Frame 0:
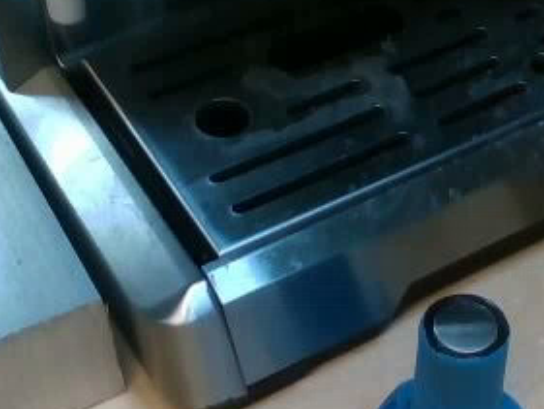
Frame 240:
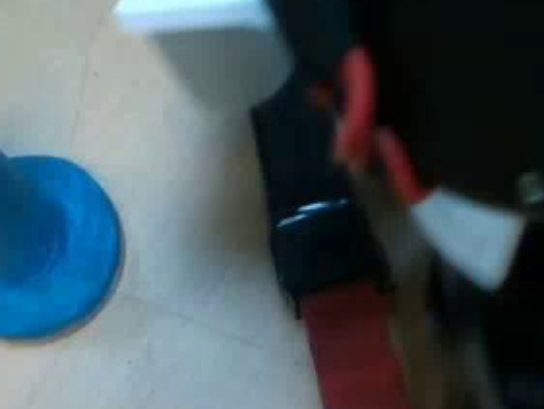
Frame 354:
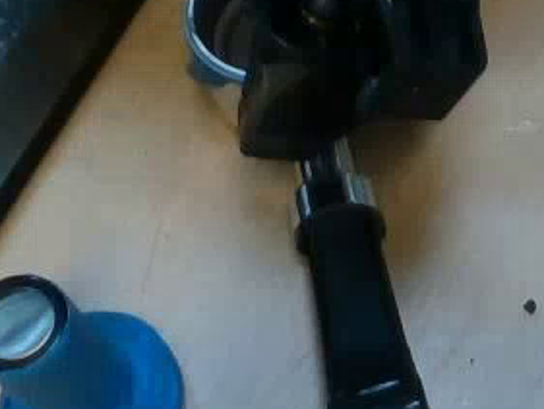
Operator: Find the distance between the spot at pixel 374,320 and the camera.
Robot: Approximately 30.8 centimetres
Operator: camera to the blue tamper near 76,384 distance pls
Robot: Approximately 28.9 centimetres
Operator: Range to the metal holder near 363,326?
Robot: Approximately 30.8 centimetres
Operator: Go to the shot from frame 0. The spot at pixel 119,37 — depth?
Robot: Approximately 43.4 centimetres
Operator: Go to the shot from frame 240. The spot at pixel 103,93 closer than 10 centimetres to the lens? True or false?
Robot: False
